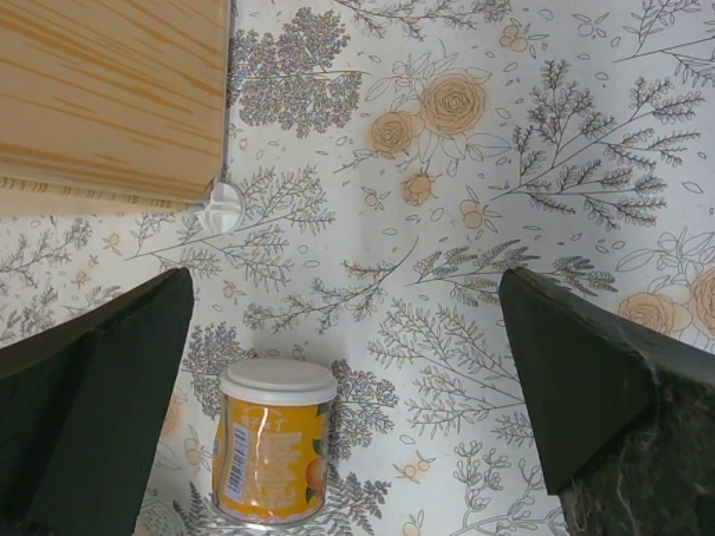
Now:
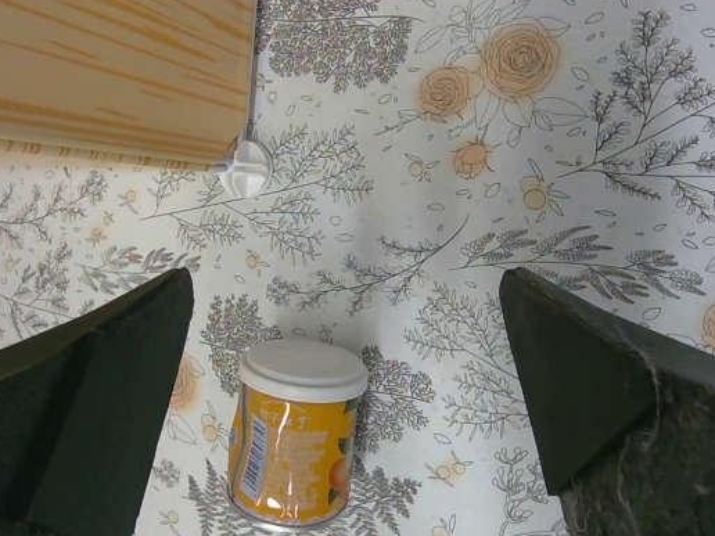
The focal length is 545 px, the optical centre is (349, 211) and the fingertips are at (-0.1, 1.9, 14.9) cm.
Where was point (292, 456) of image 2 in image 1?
[271, 457]
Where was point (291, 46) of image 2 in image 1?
[258, 99]
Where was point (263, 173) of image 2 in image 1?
[237, 211]
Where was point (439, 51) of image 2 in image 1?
[386, 99]
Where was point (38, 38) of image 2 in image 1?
[45, 95]
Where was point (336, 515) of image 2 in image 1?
[313, 515]
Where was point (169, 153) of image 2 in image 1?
[154, 192]
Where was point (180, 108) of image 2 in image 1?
[164, 153]
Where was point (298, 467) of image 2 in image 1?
[277, 467]
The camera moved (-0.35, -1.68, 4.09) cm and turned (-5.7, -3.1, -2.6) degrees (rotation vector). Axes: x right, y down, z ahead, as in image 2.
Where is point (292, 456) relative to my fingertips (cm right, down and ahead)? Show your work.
Match in image 1: (271, 457)
Lens distortion: small
With the camera's turn undone = (271, 457) rotated by (5.7, 3.1, 2.6) degrees = (294, 390)
Parallax in y = 390 - 456 = -66 px
Pixels from centre = 390 - 211 = 179 px
Depth = (focal length × move down - pixels from centre × move ahead) / parallax = (545 × (-1.68) - 179 × 4.09) / (-66) = (-915.6 - 732.11) / (-66) = -1647.71 / (-66) = 25.0 cm
Right of the camera ≈ -2.7 cm
Down from the camera ≈ 11.4 cm
From the fingertips = (right, down, depth) - fingertips = (-2.7, 11.4, 25.0) - (-0.1, 1.9, 14.9) = (-2.6, 9.5, 10.1) cm
Would closing now pinch that exact spot? no
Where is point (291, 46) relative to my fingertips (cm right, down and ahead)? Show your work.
Match in image 1: (258, 99)
Lens distortion: small
With the camera's turn undone = (258, 99) rotated by (5.7, 3.1, 2.6) degrees = (293, 39)
Parallax in y = 39 - 46 = -7 px, too small to triangulate
Depth ≈ 32.9 cm
Right of the camera = (x - centre x) × depth / focal length = (291 - 349) × 32.9 / 545 = -3.5 cm
Down from the camera = (y - centre y) × depth / focal length = (46 - 211) × 32.9 / 545 = -10.0 cm
From the fingertips = (right, down, depth) - fingertips = (-3.5, -10.0, 32.9) - (-0.1, 1.9, 14.9) = (-3.4, -11.9, 18.0) cm
Would closing now pinch that exact spot? no
